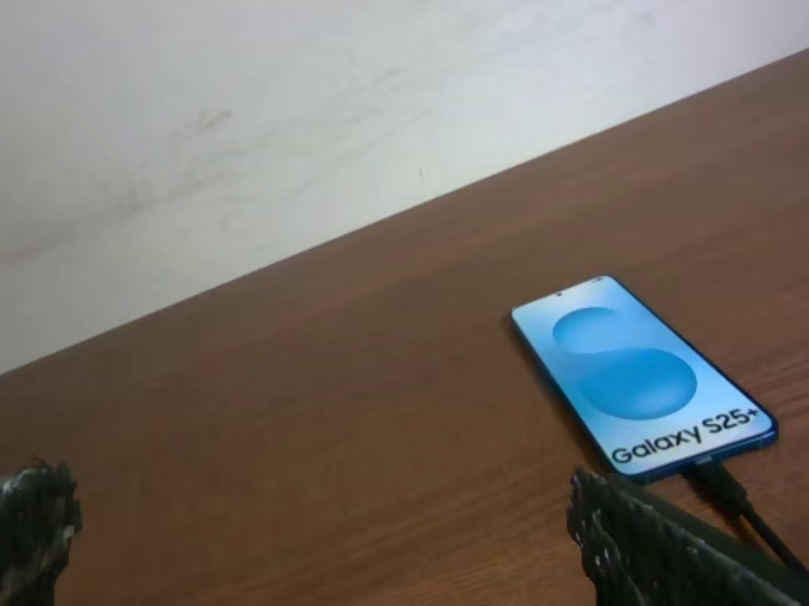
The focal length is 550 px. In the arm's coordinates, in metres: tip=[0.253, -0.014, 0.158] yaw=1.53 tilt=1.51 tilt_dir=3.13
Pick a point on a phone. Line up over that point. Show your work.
Phone: pixel (664, 413)
Going straight down, the gripper lands: below the picture
Offset right in the picture ≈ 0.114 m
Offset up in the picture ≈ 0.146 m
Picture right, in the arm's axes = (cos(yaw), sin(yaw)) = (cos(1.53), sin(1.53)) = (0.041, 0.999)
Picture up, in the arm's axes = (-sin(yaw), cos(yaw)) = (-0.999, 0.041)
Move = offset right * picture right + offset up * picture up = 0.114 * (0.041, 0.999) + 0.146 * (-0.999, 0.041) = (-0.141, 0.120) m
New position = tip + move = (0.253, -0.014) + (-0.141, 0.120) = (0.112, 0.106) m
Length of the move = sqrt((-0.141)^2 + 0.120^2) = 0.185 m
Lined up before moving (within 0.02 m)? 0.185 >= 0.02, so no
